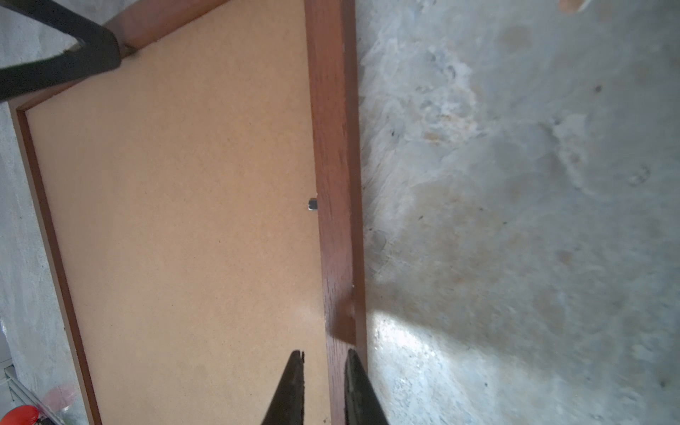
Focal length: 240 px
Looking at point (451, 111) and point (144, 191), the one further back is point (144, 191).
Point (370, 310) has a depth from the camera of 5 inches.
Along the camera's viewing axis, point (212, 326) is 6 inches out.
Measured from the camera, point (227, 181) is 5 inches away.
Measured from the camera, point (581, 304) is 3 inches away.
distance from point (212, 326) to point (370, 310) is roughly 4 inches
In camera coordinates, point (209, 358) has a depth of 7 inches.
